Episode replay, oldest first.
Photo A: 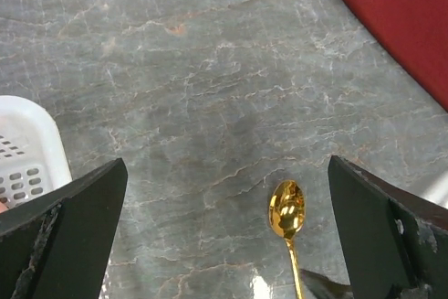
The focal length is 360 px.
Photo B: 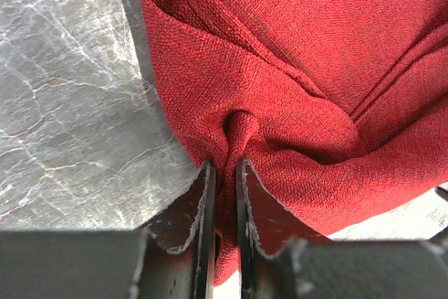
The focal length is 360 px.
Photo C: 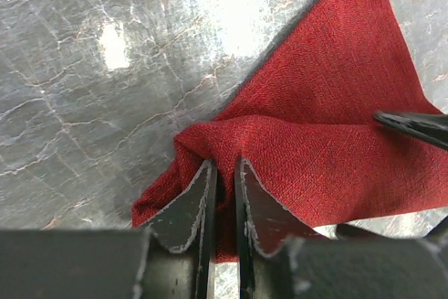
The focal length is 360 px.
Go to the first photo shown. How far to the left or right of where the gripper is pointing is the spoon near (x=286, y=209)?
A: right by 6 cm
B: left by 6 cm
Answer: A
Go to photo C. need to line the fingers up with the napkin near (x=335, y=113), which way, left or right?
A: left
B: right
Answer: B
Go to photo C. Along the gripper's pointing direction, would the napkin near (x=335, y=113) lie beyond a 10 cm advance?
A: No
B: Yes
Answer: A
